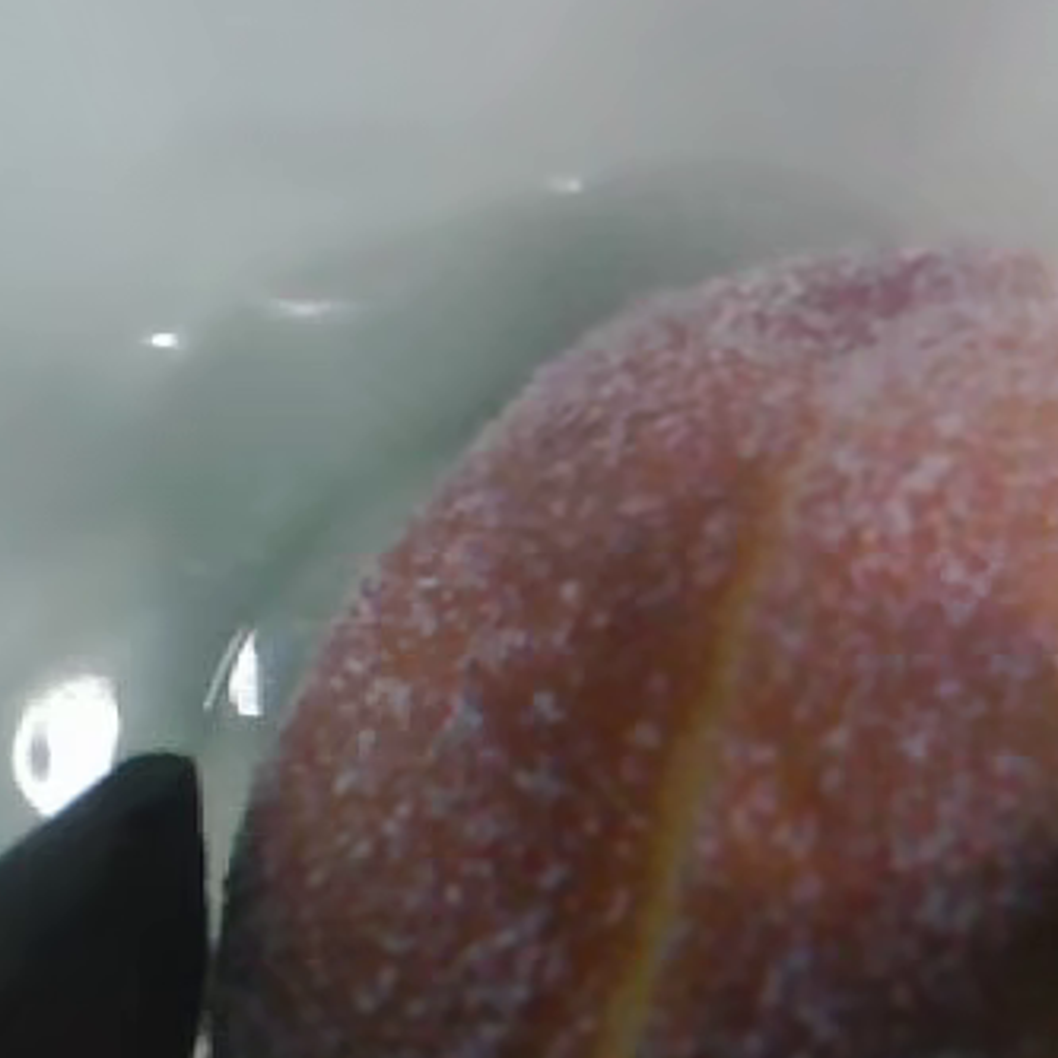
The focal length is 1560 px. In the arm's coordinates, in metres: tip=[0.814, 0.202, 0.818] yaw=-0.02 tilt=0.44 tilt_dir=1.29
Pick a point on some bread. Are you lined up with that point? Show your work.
Bread: at (732, 697)
Where the gripper would land: (667, 861)
Error right in the picture ≈ 0.000 m
Error up in the picture ≈ 0.015 m
Picture right, in the arm's axes = (cos(yaw), sin(yaw)) = (cos(-0.02), sin(-0.02)) = (1.000, -0.020)
Picture up, in the arm's axes = (-sin(yaw), cos(yaw)) = (0.020, 1.000)
Move = error right · picture right + error up · picture up = 0.000 · (1.000, -0.020) + 0.015 · (0.020, 1.000) = (0.000, 0.015) m
Target = tip + move = (0.814, 0.202) + (0.000, 0.015) = (0.814, 0.217) m
Length of the move = √(0.000² + 0.015²) = 0.015 m
Lined up (within 0.02 m)? 0.015 < 0.02, so yes
